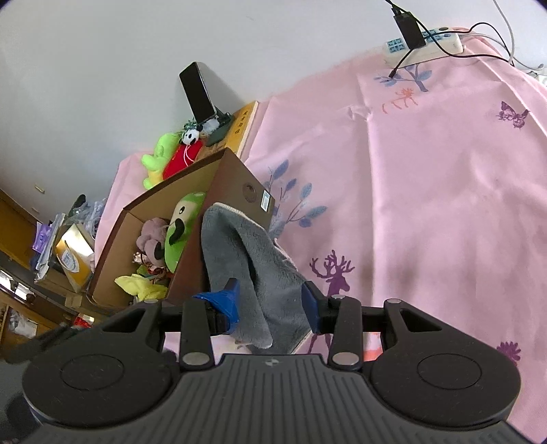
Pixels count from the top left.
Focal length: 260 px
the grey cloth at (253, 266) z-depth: 22 cm.
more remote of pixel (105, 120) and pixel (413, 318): Pixel (105, 120).
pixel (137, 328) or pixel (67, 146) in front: Pixel (137, 328).
